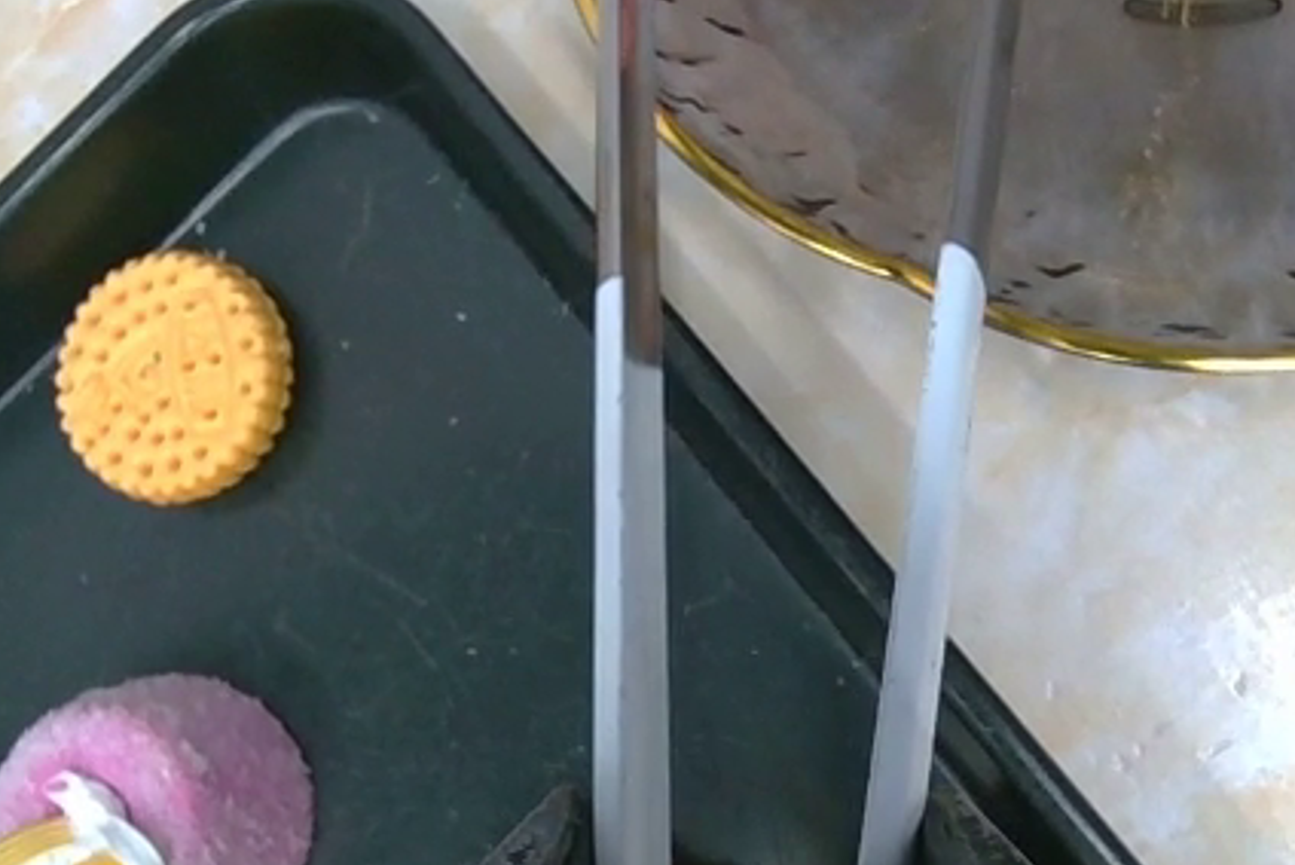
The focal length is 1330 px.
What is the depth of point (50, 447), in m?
0.268
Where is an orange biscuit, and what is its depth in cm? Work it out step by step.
Pixel: (175, 374)
Opposite edges: (175, 249), (175, 505)
Size in pixels = 505 − 249 = 256 px
Real size ≈ 4.9 cm
Distance = focal length × real size ÷ size in pixels = 1330 × 4.9 ÷ 256 = 25.5 cm
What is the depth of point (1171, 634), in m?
0.227
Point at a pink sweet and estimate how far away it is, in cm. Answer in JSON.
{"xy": [148, 823], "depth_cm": 22.8}
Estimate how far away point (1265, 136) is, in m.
0.225
